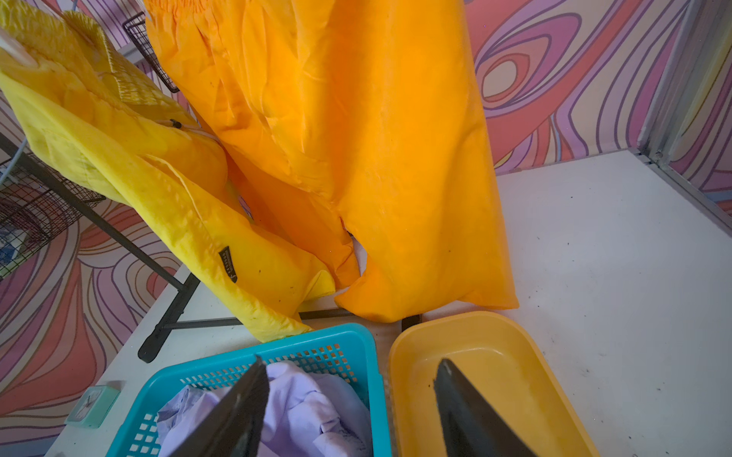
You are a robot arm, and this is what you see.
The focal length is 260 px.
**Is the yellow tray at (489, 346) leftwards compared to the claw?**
No.

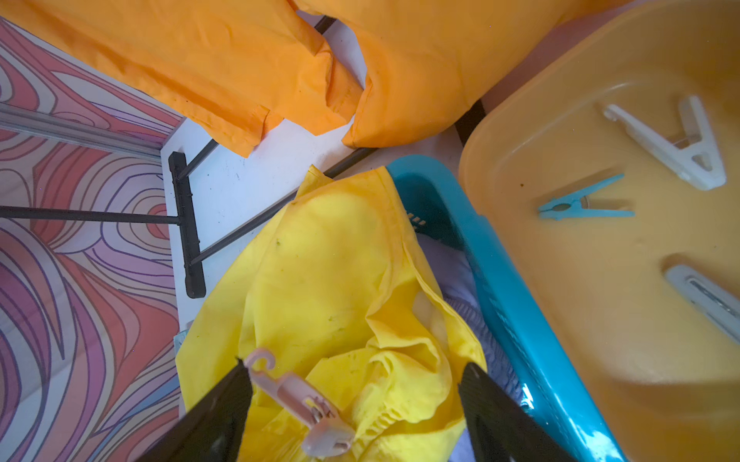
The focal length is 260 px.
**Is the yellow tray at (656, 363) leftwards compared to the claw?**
No.

